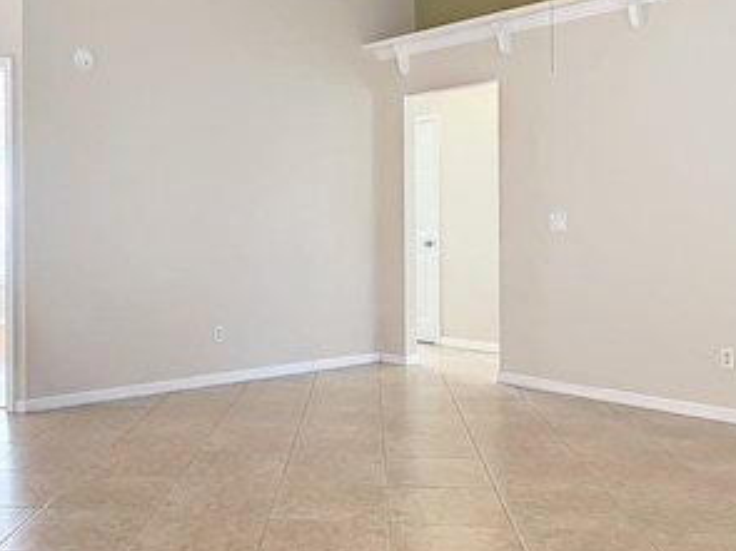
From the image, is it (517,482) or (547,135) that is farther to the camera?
(547,135)

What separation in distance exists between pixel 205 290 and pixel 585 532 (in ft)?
10.3

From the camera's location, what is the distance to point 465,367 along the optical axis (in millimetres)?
6634

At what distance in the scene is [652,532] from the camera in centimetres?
329

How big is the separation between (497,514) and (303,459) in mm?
1037

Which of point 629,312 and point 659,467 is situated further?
point 629,312

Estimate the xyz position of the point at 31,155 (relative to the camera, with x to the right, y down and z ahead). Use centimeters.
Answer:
(-200, -71, 470)

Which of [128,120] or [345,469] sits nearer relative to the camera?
[345,469]

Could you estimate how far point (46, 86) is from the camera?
473cm

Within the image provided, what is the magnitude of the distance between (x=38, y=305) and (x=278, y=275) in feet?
6.08

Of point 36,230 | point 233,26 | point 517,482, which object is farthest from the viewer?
point 233,26

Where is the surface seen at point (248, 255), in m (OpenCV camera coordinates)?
(-0.87, -0.15, 5.88)

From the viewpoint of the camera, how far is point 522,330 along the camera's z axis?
5.98m

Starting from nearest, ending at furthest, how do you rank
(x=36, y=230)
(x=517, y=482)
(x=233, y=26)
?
(x=517, y=482) < (x=36, y=230) < (x=233, y=26)

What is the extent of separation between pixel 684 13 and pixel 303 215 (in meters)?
2.80

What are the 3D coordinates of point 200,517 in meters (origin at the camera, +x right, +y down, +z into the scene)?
(-0.66, 0.94, 3.24)

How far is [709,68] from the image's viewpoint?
5.01 metres

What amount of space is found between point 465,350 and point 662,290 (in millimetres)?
2530

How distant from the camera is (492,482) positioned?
382cm

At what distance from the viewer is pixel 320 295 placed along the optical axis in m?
6.38

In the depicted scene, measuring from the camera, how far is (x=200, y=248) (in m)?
5.59

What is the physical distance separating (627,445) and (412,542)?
1.82 metres

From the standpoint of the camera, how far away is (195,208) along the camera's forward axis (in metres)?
5.55
